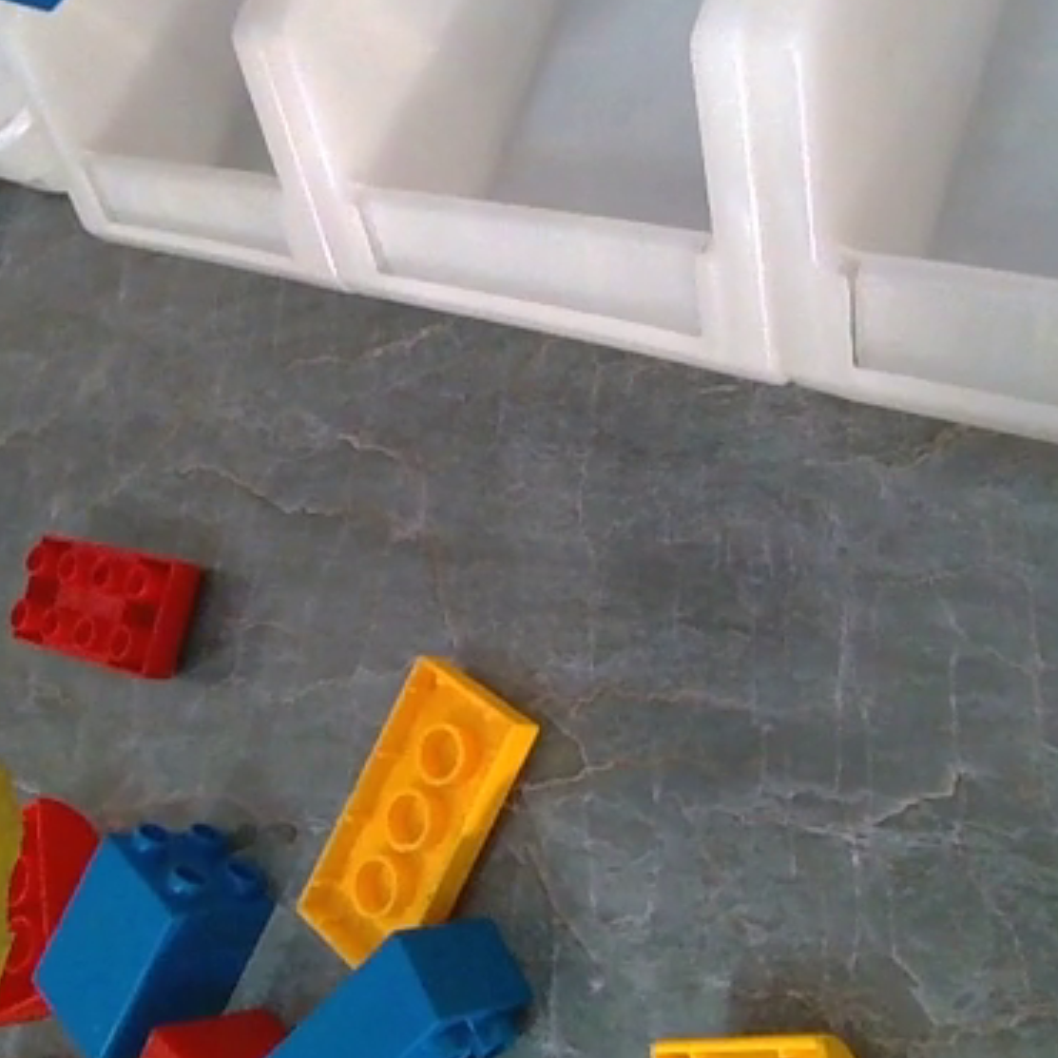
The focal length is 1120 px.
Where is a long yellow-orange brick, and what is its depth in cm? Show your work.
Position in the image: (417, 805)
Endpoints: (348, 961), (484, 685)
Apparent span = sqrt((484 - 348)^2 + (961 - 685)^2) = 308 px
Real span: about 6.6 cm
Depth = focal length * real span / apparent span = 1120 * 6.6 / 308 = 24.0 cm
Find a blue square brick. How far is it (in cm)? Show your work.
Position in the image: (152, 933)
Endpoints: (70, 905), (232, 989)
Apparent span = sqrt((232 - 70)^2 + (989 - 905)^2) = 182 px
Real span: about 4.3 cm
Depth = focal length * real span / apparent span = 1120 * 4.3 / 182 = 26.5 cm
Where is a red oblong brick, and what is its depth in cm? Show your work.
Position in the image: (109, 600)
Endpoints: (89, 664), (121, 548)
Apparent span = sqrt((121 - 89)^2 + (664 - 548)^2) = 120 px
Real span: about 3.2 cm
Depth = focal length * real span / apparent span = 1120 * 3.2 / 120 = 29.9 cm
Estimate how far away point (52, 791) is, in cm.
32.3
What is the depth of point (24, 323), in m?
0.407
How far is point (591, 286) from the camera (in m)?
0.227
